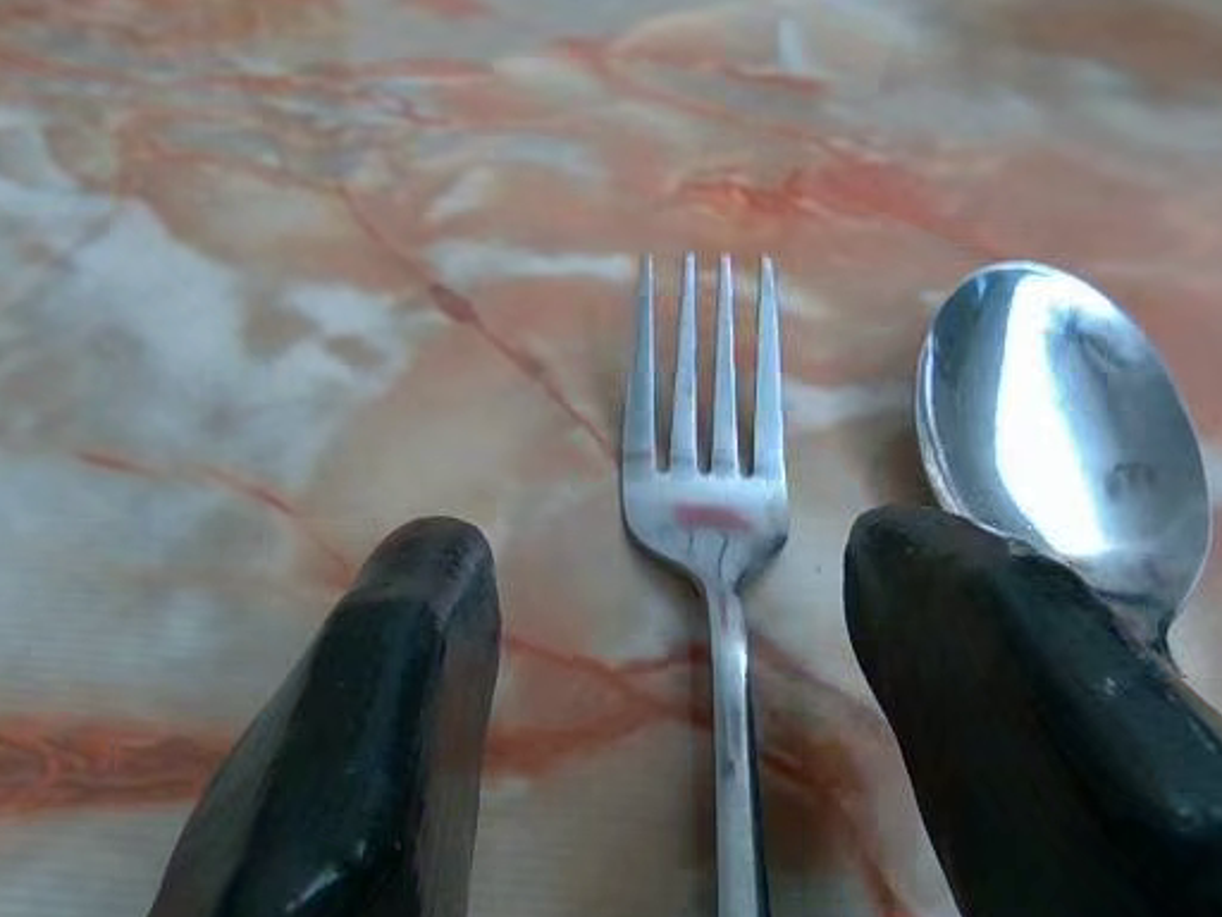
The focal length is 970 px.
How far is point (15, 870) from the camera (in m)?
0.104
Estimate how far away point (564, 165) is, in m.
0.204
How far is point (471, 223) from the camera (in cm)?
18.9
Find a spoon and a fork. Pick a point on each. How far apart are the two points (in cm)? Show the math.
Spoon: at (1063, 426), depth ≈ 13.4 cm
Fork: at (714, 476), depth ≈ 14.0 cm
Gap across the image ≈ 4.8 cm
Depth gap = 14.0 − 13.4 = 0.6 cm
Total distance = √(gap across the image² + depth gap²) = √(4.8² + 0.6²) = 4.8 cm
